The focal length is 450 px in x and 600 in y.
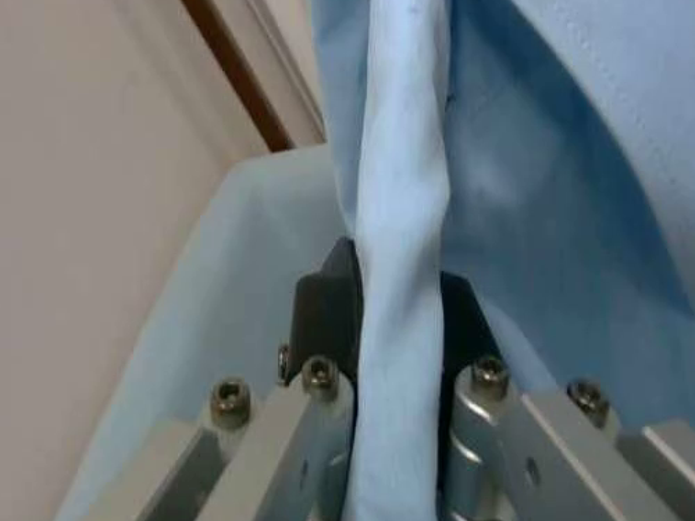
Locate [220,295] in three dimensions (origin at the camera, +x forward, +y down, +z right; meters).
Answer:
(0.636, 0.037, -0.183)

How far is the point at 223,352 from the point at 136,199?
0.233m

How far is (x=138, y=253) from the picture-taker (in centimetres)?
65.2

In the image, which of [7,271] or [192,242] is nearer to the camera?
[7,271]

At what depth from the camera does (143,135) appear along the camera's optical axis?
71.1 cm

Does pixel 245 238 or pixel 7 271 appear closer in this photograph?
pixel 7 271

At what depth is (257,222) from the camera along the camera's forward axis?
0.729m

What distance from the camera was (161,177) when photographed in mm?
725

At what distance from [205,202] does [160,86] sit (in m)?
0.164

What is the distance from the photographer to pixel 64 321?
0.539 meters

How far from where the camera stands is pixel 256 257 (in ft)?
2.292

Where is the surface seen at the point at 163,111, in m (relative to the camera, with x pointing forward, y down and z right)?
(0.758, -0.189, -0.315)

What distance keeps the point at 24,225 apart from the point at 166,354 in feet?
0.665

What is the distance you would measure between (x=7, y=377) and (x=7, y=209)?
148 mm

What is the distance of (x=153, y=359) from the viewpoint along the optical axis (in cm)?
58.7

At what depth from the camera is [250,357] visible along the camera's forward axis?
633 mm

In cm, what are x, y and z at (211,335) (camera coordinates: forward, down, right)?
(60.3, 7.6, -18.5)

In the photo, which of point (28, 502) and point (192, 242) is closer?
point (28, 502)

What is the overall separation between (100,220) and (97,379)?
6.57 inches

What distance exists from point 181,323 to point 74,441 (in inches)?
6.44

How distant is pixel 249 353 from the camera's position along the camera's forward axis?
0.633 meters
